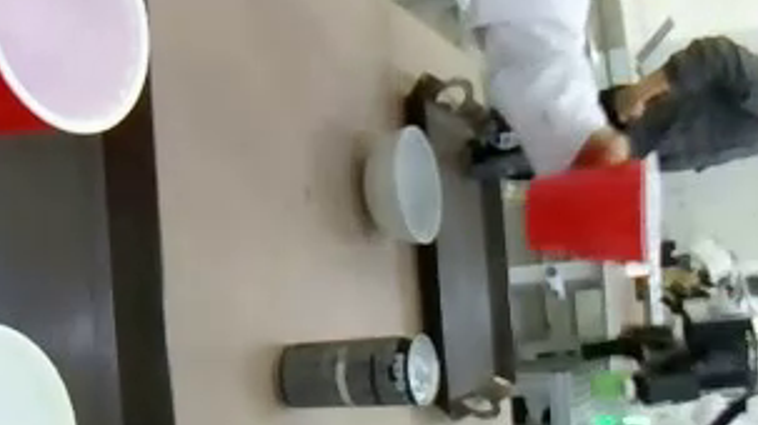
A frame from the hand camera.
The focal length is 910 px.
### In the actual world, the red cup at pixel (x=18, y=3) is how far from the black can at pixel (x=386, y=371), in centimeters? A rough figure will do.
39cm

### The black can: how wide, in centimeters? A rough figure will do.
5cm

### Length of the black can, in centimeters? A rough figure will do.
12cm

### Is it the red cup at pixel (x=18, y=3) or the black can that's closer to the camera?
The red cup

